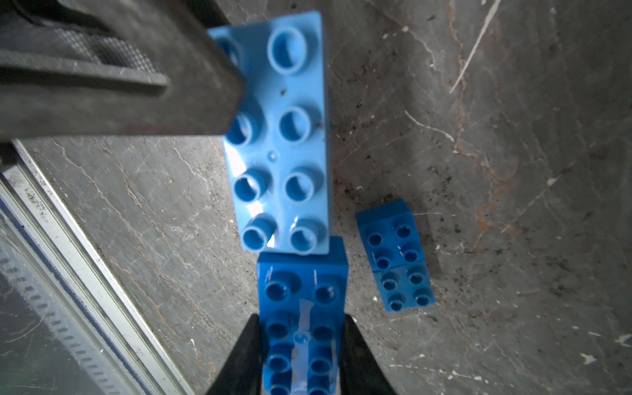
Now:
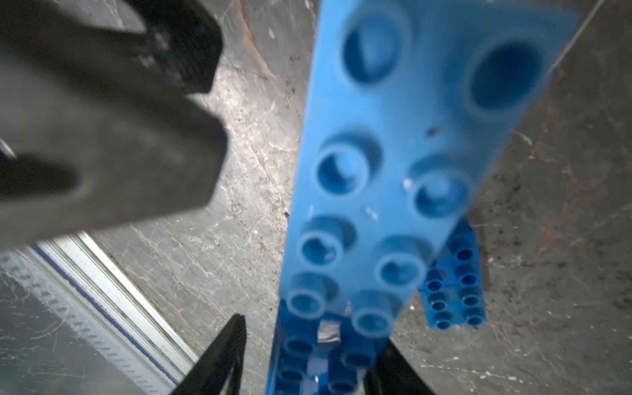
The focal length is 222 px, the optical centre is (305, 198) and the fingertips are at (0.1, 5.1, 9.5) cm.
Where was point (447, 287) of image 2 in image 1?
[396, 267]
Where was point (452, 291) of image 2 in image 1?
[401, 271]
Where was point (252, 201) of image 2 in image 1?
[229, 192]
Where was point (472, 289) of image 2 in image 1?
[417, 268]
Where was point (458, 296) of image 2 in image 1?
[406, 275]
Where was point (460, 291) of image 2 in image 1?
[408, 271]
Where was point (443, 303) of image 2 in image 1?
[393, 283]
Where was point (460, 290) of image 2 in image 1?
[408, 270]
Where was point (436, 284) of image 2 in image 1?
[385, 262]
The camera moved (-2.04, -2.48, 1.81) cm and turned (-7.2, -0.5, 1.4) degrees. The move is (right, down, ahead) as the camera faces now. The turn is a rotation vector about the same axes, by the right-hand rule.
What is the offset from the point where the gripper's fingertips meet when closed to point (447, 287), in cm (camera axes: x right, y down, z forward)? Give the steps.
Same point in image 1: (396, 267)
Lens distortion: small
Without the rotation = (396, 267) rotated by (7.2, 0.5, -1.4) degrees = (397, 235)
Parallax in y = 235 - 287 = -52 px
Pixels from centre = 235 - 198 = 37 px
Depth = (focal length · move down - pixels from centre · move ahead) / parallax = (222 · (-2.48) - 37 · 1.81) / (-52) = (-550.56 - 66.97) / (-52) = -617.53 / (-52) = 11.9 cm
Right of the camera ≈ 7.7 cm
Down from the camera ≈ 4.5 cm
Offset = (right, down, depth) - fingertips = (7.7, 4.5, 11.9) - (0.1, 5.1, 9.5) = (7.6, -0.6, 2.4) cm
Would closing now pinch that exact spot? no
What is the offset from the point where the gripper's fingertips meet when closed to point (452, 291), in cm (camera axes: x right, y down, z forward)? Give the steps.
Same point in image 1: (401, 271)
Lens distortion: small
Without the rotation = (401, 271) rotated by (7.2, 0.5, -1.4) degrees = (402, 239)
Parallax in y = 239 - 291 = -52 px
Pixels from centre = 239 - 198 = 41 px
Depth = (focal length · move down - pixels from centre · move ahead) / parallax = (222 · (-2.48) - 41 · 1.81) / (-52) = (-550.56 - 74.21) / (-52) = -624.77 / (-52) = 12.0 cm
Right of the camera ≈ 8.0 cm
Down from the camera ≈ 4.7 cm
Offset = (right, down, depth) - fingertips = (8.0, 4.7, 12.0) - (0.1, 5.1, 9.5) = (7.9, -0.4, 2.5) cm
Would closing now pinch that exact spot? no
